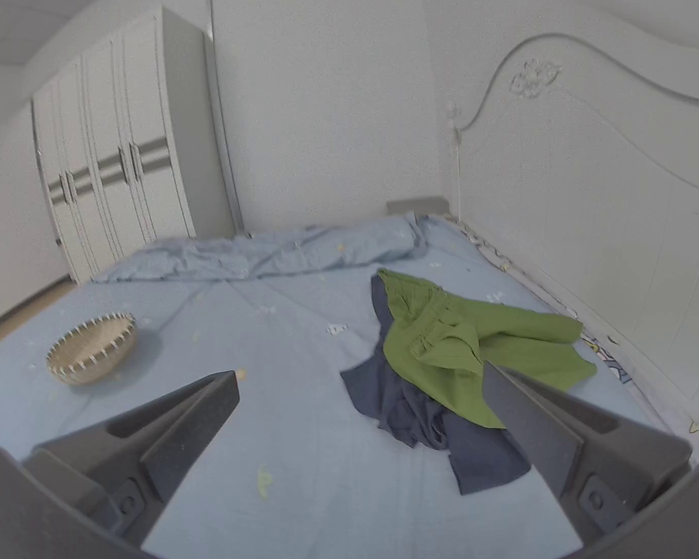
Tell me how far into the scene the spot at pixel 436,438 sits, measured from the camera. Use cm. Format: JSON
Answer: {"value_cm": 32.9}
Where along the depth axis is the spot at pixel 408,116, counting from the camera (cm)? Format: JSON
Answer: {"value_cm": 156.1}
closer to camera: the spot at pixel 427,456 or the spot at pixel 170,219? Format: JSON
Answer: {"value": "spot at pixel 427,456"}
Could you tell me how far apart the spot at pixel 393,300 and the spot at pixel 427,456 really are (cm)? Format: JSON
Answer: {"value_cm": 34.1}
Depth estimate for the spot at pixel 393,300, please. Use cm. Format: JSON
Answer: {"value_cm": 60.6}
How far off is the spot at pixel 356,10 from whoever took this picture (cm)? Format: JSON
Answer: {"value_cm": 121.7}
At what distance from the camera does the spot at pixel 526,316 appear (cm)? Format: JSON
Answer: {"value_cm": 42.3}
